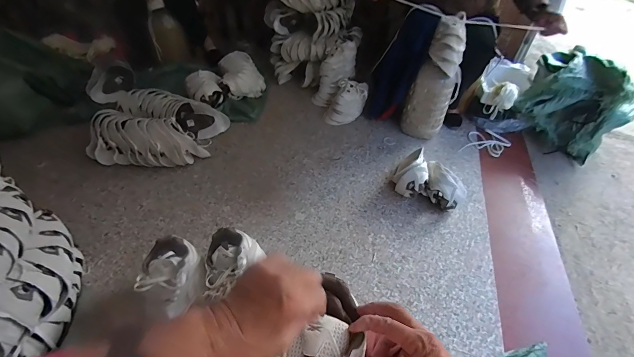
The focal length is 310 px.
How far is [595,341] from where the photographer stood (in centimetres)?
85.5

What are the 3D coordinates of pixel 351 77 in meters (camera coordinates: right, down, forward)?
(0.179, -0.522, 1.627)

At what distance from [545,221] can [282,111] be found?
3.826ft

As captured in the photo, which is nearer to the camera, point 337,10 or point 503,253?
point 503,253

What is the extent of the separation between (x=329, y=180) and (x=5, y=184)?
0.907 m

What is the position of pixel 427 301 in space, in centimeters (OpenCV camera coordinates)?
(30.9, 34.6, 88.2)

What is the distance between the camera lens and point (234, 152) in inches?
51.57

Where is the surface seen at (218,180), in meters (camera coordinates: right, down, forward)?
(-0.371, 0.009, 1.176)

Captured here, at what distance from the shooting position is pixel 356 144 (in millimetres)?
1381

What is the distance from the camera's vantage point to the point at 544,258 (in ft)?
3.328

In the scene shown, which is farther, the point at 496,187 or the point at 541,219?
the point at 496,187

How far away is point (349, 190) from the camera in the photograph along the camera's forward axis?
118.2cm

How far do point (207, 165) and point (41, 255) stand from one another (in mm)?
609

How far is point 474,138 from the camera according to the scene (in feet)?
4.858

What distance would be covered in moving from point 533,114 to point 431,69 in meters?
0.594

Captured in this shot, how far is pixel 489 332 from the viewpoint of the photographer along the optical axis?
2.715 ft

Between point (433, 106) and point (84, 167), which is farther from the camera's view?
point (433, 106)

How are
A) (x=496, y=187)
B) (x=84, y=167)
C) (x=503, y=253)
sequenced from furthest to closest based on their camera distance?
(x=496, y=187) > (x=84, y=167) > (x=503, y=253)

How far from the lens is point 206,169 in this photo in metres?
1.220

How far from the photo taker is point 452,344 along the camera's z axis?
2.640 feet

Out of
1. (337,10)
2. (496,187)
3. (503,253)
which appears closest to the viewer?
(503,253)

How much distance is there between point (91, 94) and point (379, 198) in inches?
56.03

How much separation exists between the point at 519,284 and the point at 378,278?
44.0 cm
